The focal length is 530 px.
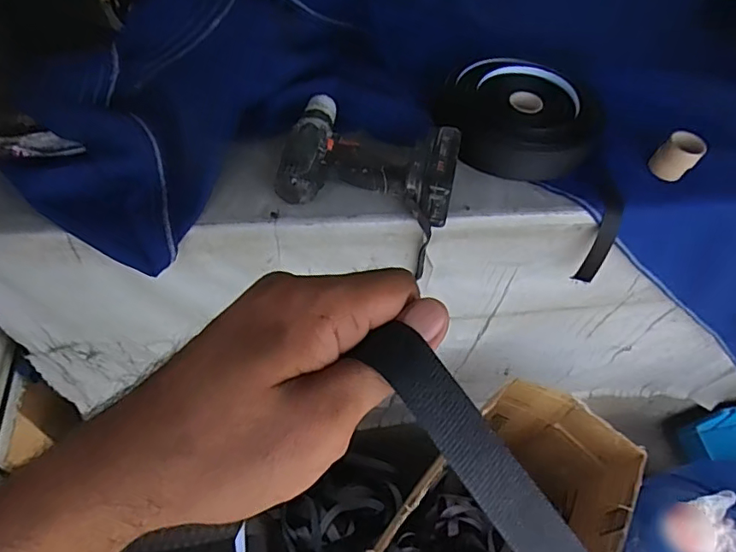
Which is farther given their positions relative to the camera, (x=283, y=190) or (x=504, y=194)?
(x=504, y=194)

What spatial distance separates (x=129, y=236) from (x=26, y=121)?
17.4cm

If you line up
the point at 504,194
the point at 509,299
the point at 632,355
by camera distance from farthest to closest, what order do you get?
the point at 632,355 → the point at 509,299 → the point at 504,194

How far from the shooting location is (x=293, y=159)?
2.045 ft

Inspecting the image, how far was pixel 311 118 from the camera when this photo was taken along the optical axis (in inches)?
26.13

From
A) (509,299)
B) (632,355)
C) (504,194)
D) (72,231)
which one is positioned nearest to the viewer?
(72,231)

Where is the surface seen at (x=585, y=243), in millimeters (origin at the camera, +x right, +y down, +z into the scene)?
(299, -45, 722)

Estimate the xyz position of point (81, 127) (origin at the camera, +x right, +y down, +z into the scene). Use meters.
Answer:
(-0.326, -0.169, 0.599)

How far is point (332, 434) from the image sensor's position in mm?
176

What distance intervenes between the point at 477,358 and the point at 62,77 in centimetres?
78.8

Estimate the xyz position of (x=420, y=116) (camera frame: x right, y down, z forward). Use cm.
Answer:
(7.4, -22.6, 74.4)

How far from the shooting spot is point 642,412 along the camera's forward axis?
1.430 m

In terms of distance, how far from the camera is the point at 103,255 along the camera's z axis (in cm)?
61.4

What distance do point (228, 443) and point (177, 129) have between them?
1.802 ft

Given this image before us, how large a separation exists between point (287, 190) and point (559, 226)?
1.172 feet

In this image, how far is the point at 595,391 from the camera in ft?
4.228

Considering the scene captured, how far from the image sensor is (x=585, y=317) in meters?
0.939

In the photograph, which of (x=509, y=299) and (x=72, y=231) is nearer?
(x=72, y=231)

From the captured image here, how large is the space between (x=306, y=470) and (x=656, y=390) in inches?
53.52

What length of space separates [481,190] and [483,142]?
0.305 feet

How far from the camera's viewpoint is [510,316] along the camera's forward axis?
34.56 inches

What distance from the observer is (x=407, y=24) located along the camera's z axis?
809 mm
